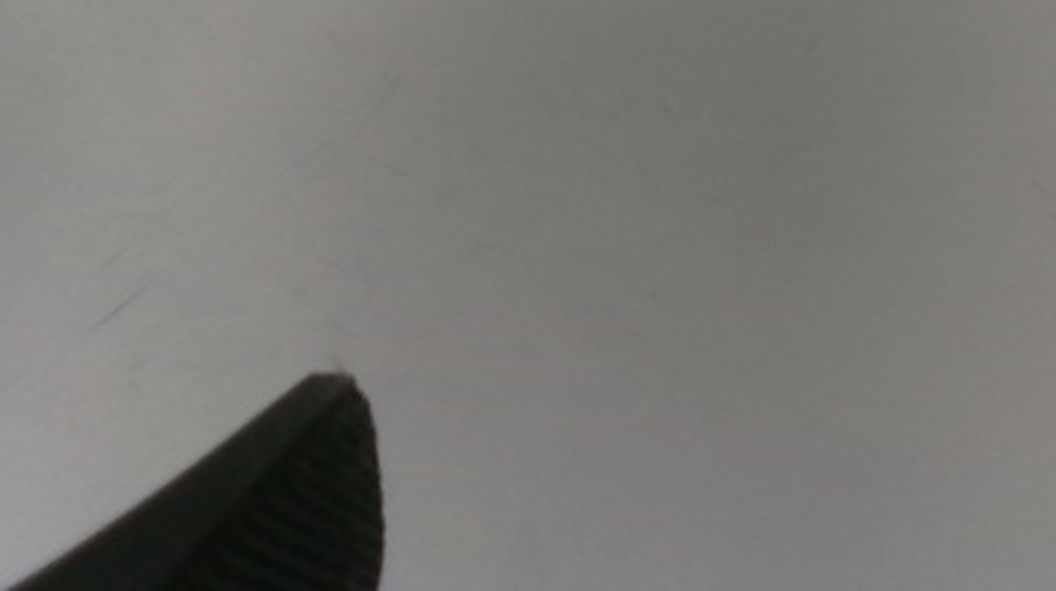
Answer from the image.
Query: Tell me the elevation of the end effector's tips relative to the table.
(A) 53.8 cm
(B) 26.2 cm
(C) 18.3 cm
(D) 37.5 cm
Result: (B) 26.2 cm
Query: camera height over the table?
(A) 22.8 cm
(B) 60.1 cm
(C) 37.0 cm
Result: (C) 37.0 cm
